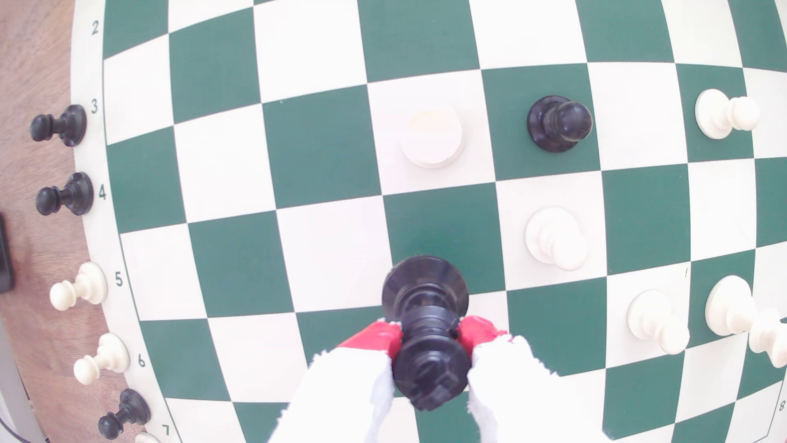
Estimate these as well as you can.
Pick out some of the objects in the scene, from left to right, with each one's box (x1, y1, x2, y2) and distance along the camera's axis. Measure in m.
black chess pawn: [30, 105, 86, 147]; 0.158 m
black chess pawn: [35, 172, 93, 215]; 0.163 m
white chess pawn: [50, 262, 107, 311]; 0.170 m
green white chessboard: [71, 0, 787, 443]; 0.161 m
white chess pawn: [73, 333, 130, 385]; 0.176 m
black plastic object: [98, 388, 151, 440]; 0.180 m
white round chess piece: [400, 107, 462, 168]; 0.130 m
white chess pawn: [525, 207, 588, 271]; 0.145 m
black plastic object: [527, 96, 593, 153]; 0.134 m
white chess pawn: [627, 290, 689, 354]; 0.158 m
white chess pawn: [695, 89, 760, 139]; 0.146 m
white chess pawn: [705, 275, 787, 368]; 0.153 m
white round chess piece: [705, 275, 757, 336]; 0.153 m

